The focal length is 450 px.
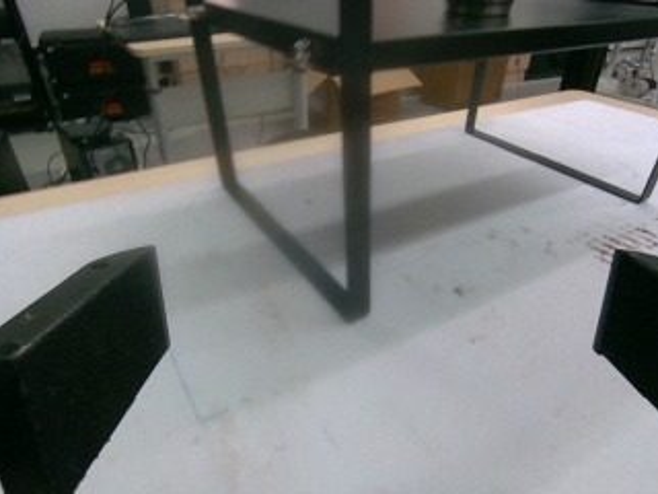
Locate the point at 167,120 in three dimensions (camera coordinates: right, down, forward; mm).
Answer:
(-593, -465, 1645)

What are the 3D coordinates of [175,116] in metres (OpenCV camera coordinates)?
(-0.564, -0.481, 1.650)

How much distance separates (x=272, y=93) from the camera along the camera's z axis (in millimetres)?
1795

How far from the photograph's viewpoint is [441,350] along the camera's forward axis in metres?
0.240

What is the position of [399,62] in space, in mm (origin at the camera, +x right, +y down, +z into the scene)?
(30, -79, 191)

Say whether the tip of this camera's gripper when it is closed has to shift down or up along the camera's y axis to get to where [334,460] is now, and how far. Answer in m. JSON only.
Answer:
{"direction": "down", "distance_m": 0.083}

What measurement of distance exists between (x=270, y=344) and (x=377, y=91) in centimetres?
226.1

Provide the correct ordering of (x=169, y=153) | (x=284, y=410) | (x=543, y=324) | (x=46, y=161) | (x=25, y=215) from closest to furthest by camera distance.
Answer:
(x=284, y=410)
(x=543, y=324)
(x=25, y=215)
(x=169, y=153)
(x=46, y=161)

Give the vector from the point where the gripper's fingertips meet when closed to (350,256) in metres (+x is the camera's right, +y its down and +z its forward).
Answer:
(0.000, -0.003, 0.116)

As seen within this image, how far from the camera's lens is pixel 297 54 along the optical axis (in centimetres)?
18.6

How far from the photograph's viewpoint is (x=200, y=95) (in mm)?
1654

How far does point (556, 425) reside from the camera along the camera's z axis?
0.666 ft

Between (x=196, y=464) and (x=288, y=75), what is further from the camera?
(x=288, y=75)

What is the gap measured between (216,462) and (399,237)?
201mm

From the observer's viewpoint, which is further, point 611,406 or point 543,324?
point 543,324

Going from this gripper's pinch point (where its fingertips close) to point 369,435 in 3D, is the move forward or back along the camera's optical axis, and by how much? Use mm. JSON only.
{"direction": "forward", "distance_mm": 86}

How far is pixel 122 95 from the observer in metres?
2.456

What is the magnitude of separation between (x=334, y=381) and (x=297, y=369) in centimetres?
2.0

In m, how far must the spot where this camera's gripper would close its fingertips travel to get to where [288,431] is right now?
0.118

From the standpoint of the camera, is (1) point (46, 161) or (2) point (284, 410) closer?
(2) point (284, 410)

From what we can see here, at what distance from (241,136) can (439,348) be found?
2285 millimetres

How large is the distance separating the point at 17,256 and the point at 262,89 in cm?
158.3

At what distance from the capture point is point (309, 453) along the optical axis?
192 mm

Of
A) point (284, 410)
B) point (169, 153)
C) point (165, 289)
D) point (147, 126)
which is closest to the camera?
point (284, 410)

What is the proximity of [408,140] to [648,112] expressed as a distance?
381 mm

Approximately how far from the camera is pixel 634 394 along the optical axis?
0.217 m

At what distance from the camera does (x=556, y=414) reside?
0.679 feet
